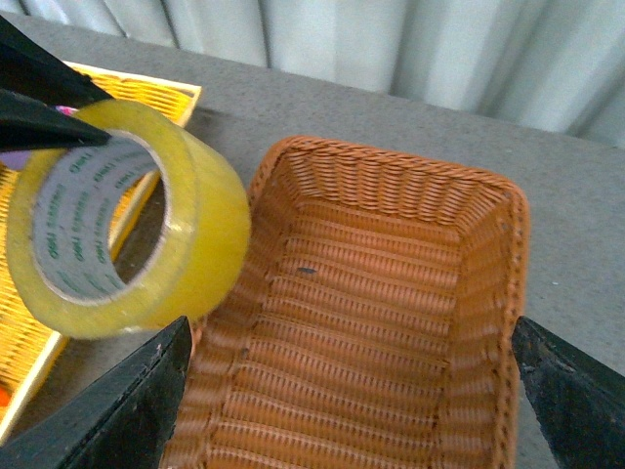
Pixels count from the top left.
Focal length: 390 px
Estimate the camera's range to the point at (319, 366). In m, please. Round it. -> About 0.33 m.
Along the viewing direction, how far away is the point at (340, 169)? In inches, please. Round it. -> 15 in.
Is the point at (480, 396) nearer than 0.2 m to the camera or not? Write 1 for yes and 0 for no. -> 0
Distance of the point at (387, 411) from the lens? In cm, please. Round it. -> Maybe 31 cm.
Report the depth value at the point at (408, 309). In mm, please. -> I'd say 353 mm.
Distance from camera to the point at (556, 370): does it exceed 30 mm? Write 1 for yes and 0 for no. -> 1
